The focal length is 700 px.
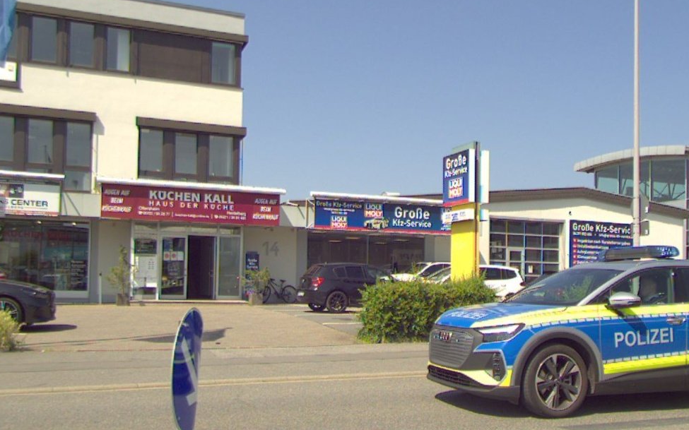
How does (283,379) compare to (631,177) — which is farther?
(631,177)

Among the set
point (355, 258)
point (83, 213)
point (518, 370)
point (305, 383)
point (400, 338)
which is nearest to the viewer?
point (518, 370)

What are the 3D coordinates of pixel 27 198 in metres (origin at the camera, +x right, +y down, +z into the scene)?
(-9.91, -0.49, 21.90)

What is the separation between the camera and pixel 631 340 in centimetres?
726

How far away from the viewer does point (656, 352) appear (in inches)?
289

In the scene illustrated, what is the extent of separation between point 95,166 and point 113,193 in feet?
9.22

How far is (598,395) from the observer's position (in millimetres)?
7807

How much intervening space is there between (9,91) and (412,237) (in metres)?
18.4

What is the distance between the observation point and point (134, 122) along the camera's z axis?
25.6 m

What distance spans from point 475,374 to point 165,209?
706 inches

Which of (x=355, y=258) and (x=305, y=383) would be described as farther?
(x=355, y=258)

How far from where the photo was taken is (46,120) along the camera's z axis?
85.9 feet

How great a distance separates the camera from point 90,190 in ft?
81.7

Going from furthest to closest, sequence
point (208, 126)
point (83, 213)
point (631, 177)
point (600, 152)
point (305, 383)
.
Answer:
point (600, 152) > point (208, 126) > point (83, 213) > point (631, 177) > point (305, 383)

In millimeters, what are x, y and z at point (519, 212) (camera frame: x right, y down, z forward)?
(7891, -98, 31342)

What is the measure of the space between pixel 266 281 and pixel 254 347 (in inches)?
574

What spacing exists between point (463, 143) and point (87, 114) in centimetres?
1482

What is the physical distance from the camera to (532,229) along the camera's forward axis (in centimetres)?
3533

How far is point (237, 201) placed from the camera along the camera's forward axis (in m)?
24.3

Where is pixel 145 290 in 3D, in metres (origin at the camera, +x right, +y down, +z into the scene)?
(-7.00, 2.55, 24.35)

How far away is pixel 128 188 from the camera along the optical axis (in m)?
23.0

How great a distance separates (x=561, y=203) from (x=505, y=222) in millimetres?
5748

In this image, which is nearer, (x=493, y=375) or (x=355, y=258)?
(x=493, y=375)
